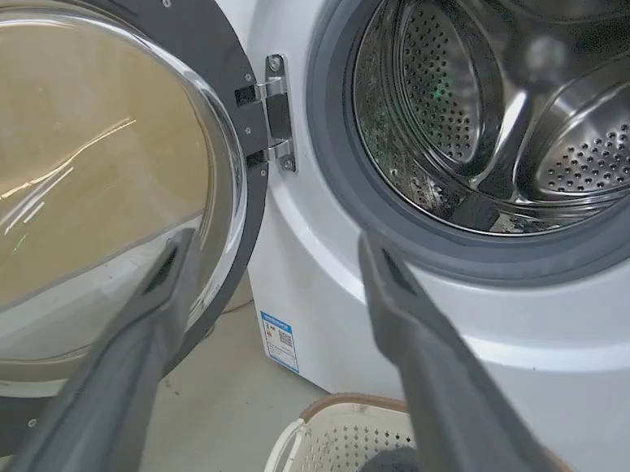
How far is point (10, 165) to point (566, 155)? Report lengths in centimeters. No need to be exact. The distance is about 75 centimetres.
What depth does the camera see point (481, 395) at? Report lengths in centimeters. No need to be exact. That's 7 centimetres.
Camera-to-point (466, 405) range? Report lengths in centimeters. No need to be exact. Somewhere near 7 centimetres.
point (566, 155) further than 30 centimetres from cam yep
